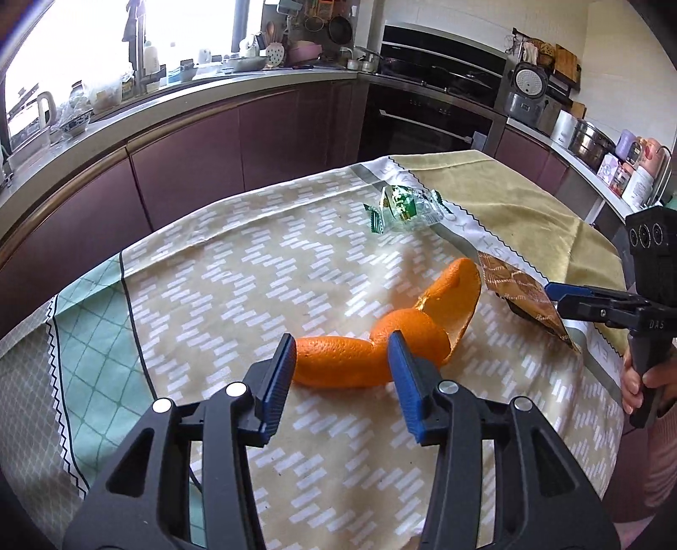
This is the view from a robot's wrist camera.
> Distance of the spot at (423, 316) from the lens?
A) 0.285 metres
B) 0.137 metres
B)
> Range to the spot at (282, 394)?
A) 0.025 metres
B) 0.091 metres
C) 0.013 metres
D) 0.048 metres
B)
> I'd like the distance from the camera to the spot at (378, 70).
A) 1.389 metres
B) 2.503 metres
A)
> Not the pixel distance, the real one: how far is the spot at (378, 70) from the spot at (423, 316)?
A) 6.464 metres
B) 1.911 metres
C) 3.514 metres
D) 11.887 metres
B)
> Camera distance of the spot at (185, 292)?
A) 0.164 metres
B) 0.342 metres
C) 0.038 metres
D) 0.079 metres
A)
> The spot at (311, 59) or the spot at (216, 248): which one is farther away from the camera?
A) the spot at (311, 59)
B) the spot at (216, 248)
A)
> dist the spot at (414, 89) to the spot at (311, 59)?
A) 1.425 metres
B) 2.926 metres
C) 0.694 metres
D) 0.338 metres
C)
